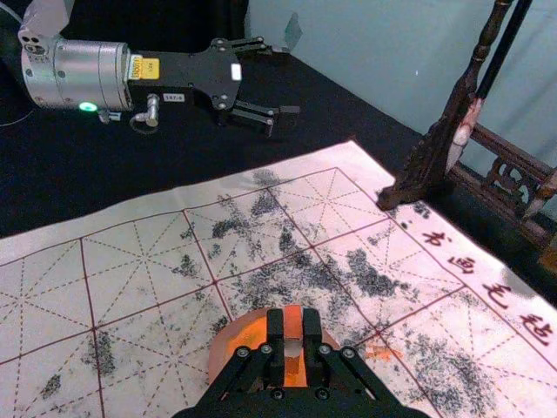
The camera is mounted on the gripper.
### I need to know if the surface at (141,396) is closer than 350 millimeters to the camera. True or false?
true

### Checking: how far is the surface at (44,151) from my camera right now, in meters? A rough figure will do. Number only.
0.42

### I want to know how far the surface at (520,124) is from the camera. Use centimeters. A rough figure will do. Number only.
38

